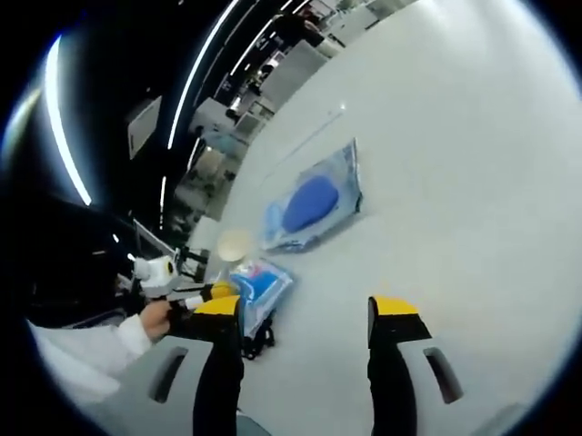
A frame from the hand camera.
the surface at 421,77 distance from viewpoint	20 cm
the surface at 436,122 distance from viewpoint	16 cm
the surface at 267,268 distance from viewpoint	28 cm
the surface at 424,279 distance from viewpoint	12 cm
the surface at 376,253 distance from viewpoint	17 cm
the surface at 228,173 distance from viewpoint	472 cm
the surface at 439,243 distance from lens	12 cm
